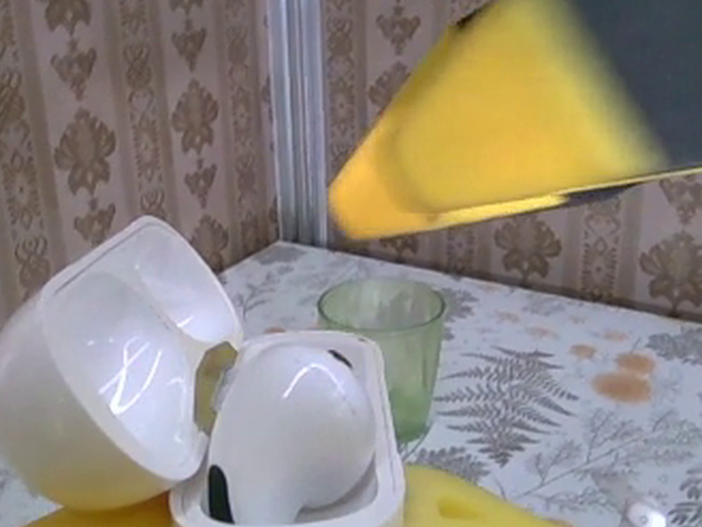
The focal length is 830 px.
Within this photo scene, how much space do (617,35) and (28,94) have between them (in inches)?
22.85

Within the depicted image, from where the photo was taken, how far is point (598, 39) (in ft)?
0.403

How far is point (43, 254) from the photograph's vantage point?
0.659 meters

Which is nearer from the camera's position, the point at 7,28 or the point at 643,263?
the point at 7,28

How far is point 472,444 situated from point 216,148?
1.352 feet

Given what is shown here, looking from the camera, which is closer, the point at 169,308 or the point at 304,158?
the point at 169,308

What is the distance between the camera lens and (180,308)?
3.68 inches

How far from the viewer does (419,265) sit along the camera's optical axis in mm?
915

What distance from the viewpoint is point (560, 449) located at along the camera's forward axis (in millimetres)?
560

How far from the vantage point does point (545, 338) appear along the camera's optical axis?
2.307 feet

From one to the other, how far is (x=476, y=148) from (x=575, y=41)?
2.1 cm

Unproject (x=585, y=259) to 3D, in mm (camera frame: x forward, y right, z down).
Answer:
(813, 222, -5)

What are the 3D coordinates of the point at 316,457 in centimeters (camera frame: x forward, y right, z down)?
(7.4, -0.3, 1.7)

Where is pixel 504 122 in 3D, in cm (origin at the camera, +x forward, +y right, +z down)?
(12.9, 2.3, -2.2)

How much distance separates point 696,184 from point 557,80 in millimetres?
673

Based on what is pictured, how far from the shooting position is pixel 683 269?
77.1 centimetres

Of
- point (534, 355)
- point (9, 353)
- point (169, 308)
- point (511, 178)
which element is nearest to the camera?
point (9, 353)

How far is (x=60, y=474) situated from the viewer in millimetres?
66

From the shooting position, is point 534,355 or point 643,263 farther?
point 643,263

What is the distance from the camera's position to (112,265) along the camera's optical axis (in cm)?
8.4

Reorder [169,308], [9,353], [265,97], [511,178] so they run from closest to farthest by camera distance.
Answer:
[9,353]
[169,308]
[511,178]
[265,97]

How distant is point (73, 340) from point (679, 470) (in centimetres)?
53.5

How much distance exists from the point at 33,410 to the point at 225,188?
0.799m
